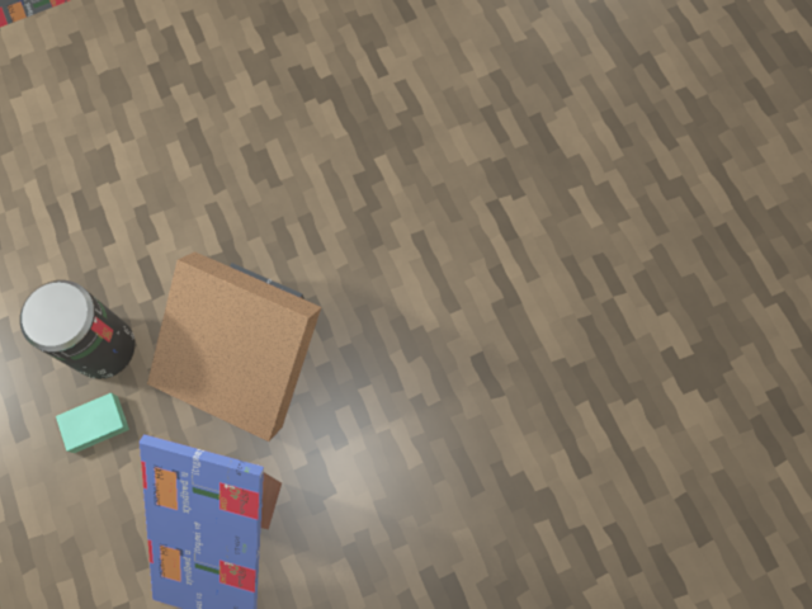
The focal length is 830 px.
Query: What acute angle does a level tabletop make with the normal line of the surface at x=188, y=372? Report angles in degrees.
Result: 53 degrees
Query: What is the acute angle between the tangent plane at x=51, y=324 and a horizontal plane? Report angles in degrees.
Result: 0 degrees
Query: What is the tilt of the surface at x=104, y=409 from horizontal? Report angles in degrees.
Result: 0 degrees
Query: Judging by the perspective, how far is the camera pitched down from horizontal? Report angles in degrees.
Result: 73 degrees
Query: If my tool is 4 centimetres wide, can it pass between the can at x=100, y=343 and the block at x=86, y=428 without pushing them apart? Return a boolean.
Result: False
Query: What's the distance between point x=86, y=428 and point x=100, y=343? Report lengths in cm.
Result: 10 centimetres
